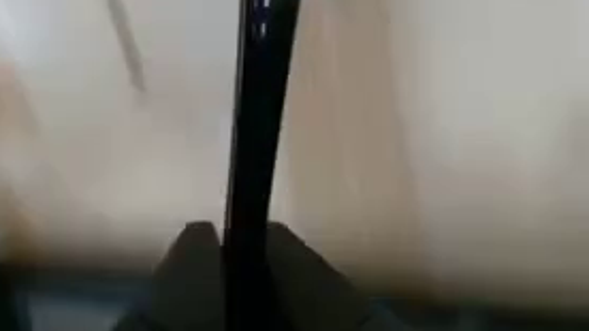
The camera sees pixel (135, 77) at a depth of 0.205 m.
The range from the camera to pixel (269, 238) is 0.098 m.
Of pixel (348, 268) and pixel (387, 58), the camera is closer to pixel (387, 58).
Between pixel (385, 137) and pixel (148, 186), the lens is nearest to pixel (385, 137).
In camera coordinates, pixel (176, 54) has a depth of 0.196 m.
